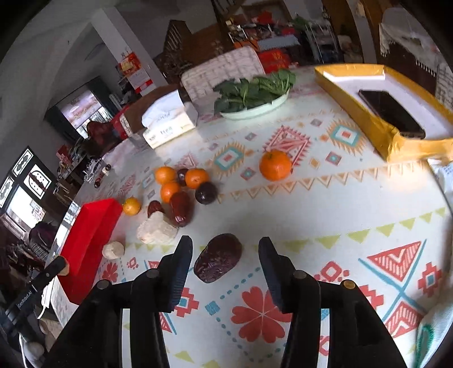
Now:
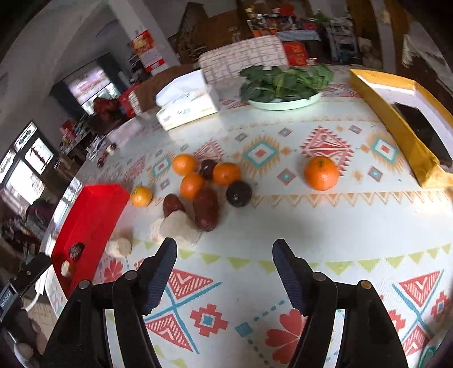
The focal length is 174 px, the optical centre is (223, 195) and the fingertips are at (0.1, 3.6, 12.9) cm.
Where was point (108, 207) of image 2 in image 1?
[104, 219]
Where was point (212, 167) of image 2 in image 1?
[185, 173]
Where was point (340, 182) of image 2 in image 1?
[296, 171]
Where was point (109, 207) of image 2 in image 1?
[105, 219]
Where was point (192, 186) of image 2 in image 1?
[169, 191]
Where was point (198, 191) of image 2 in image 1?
[174, 195]
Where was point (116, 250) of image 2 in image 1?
[111, 252]
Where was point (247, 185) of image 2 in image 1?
[214, 185]
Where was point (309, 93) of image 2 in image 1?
[271, 98]
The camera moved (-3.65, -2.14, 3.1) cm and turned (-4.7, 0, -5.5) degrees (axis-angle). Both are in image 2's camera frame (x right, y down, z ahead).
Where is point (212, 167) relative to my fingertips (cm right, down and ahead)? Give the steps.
Same point in image 1: (185, 173)
Lens distortion: small
Corrected for the turn = (185, 173) rotated by (4.7, 0, 5.5) degrees = (187, 155)
Shift in x = 187 − 212 = -25 px
Pixels from centre = 187 − 223 = -36 px
Depth = (focal length × move right − pixels from centre × move ahead) ÷ shift = (174 × (-3.65) − (-36) × 3.1) ÷ (-25) = (-635.1 − (-111.6)) ÷ (-25) = -523.5 ÷ (-25) = 20.9 cm
Right of the camera = (x − centre x) × depth ÷ focal length = (212 − 223) × 20.9 ÷ 174 = -1.3 cm
Down from the camera = (y − centre y) × depth ÷ focal length = (167 − 195) × 20.9 ÷ 174 = -3.4 cm
Offset = (right, down, depth) − fingertips = (-1.3, -3.4, 20.9) − (0.1, 3.6, 12.9) = (-1.4, -7.0, 8.0) cm
Between the fingers? no
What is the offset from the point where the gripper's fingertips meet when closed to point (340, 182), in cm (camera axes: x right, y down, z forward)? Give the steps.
Same point in image 1: (296, 171)
Lens distortion: too large to triangulate
Depth by eye ≈ 15.7 cm
Right of the camera ≈ 12.5 cm
Down from the camera ≈ -1.5 cm
Offset = (right, down, depth) − fingertips = (12.5, -1.5, 15.7) − (0.1, 3.6, 12.9) = (12.4, -5.1, 2.8) cm
Between the fingers? no
